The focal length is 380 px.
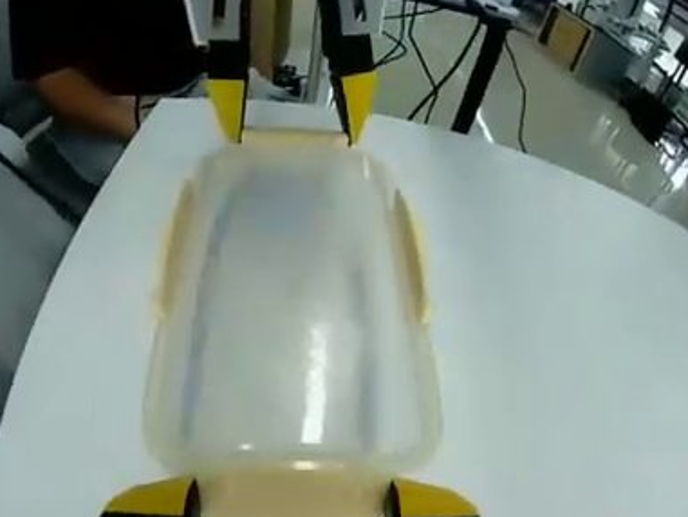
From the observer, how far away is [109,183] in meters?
0.285

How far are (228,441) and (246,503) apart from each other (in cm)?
6.6

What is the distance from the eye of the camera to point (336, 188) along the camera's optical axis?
233 millimetres

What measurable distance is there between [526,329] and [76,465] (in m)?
0.318

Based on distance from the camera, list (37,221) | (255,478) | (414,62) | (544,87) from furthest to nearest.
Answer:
(544,87), (414,62), (37,221), (255,478)

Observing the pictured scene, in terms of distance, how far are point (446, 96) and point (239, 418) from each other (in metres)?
2.299

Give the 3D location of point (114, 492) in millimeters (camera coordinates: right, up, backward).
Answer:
(-120, -125, -148)

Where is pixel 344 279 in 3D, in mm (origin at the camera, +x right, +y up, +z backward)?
(0, -12, -214)

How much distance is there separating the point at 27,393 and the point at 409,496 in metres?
0.228

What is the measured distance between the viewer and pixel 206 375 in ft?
0.619

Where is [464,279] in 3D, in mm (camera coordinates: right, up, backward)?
(94, -14, -283)

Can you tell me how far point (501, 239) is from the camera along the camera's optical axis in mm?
320

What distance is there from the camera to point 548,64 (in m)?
3.365

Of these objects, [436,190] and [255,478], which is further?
[436,190]

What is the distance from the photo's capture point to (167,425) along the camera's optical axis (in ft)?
0.569

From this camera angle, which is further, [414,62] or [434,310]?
[414,62]

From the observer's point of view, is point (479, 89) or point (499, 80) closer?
point (479, 89)

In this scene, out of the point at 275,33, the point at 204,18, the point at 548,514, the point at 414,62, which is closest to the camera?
the point at 204,18

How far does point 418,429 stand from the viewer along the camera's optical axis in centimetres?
19.8

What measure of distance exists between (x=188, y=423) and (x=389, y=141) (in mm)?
316

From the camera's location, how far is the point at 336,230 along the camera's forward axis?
0.223 meters

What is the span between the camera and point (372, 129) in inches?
15.22

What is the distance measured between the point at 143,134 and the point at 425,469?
379 mm
